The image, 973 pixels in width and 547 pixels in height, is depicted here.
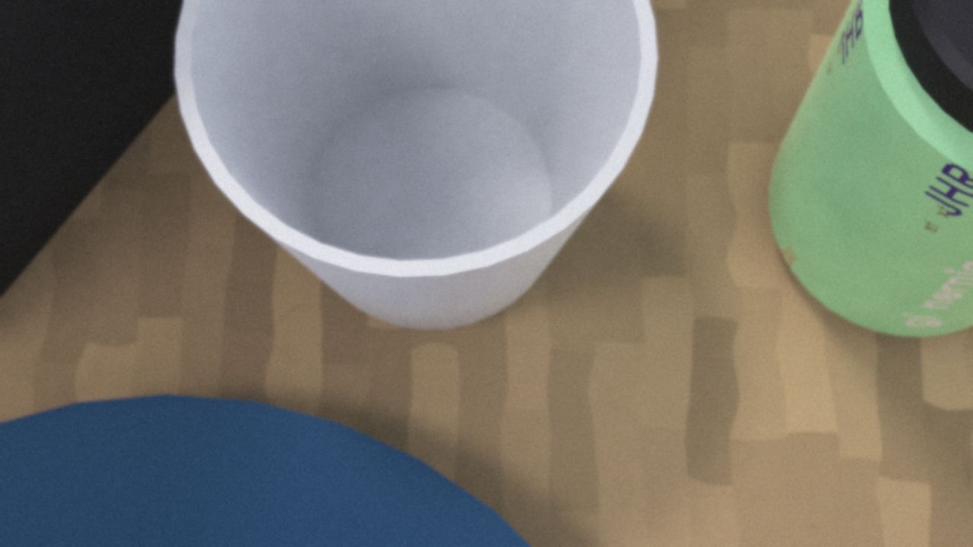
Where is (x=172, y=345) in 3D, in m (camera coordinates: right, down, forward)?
(-0.074, 0.017, 0.344)

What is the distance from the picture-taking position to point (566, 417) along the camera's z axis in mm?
339

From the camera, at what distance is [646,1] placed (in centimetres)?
27.8

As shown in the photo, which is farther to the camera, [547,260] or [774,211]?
[774,211]

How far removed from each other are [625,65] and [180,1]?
0.11m

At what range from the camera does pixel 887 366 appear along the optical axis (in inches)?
13.49

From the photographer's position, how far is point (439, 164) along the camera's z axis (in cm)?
35.4

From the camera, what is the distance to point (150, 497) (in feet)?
1.04

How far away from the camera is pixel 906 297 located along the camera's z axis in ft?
1.03

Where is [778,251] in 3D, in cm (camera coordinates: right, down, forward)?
(7.0, -0.5, 35.1)

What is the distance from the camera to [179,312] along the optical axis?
347mm

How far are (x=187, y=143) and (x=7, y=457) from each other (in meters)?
0.09

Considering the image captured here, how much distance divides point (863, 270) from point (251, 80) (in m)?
0.14

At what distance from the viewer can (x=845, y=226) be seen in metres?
0.30

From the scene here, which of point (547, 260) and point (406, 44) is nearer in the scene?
point (547, 260)

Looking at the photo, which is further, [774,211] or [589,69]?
[774,211]

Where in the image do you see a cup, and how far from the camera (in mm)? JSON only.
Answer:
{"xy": [416, 135], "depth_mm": 356}
